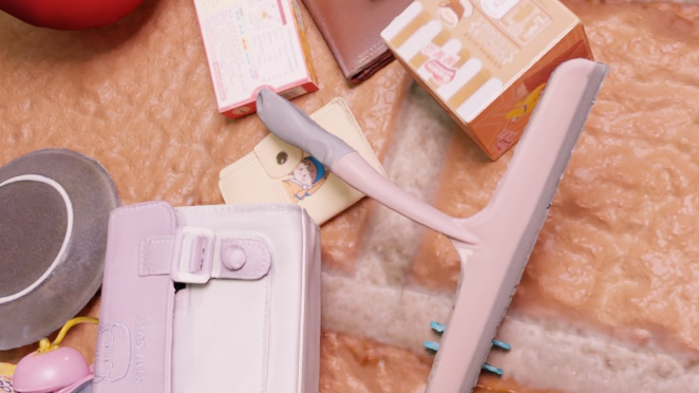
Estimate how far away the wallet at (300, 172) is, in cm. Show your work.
Endpoints: (224, 203), (360, 127)
Real span ≈ 11.4 cm
Apparent span = sqrt((360 - 224)^2 + (203 - 127)^2) = 156 px
Focal length ≈ 970 px
Distance = focal length * real span / apparent span = 970 * 11.4 / 156 = 70.9 cm
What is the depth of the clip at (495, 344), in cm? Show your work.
Endpoints: (422, 342), (502, 369)
Real span ≈ 5.4 cm
Apparent span = sqrt((502 - 422)^2 + (369 - 342)^2) = 84 px
Distance = focal length * real span / apparent span = 970 * 5.4 / 84 = 62.4 cm
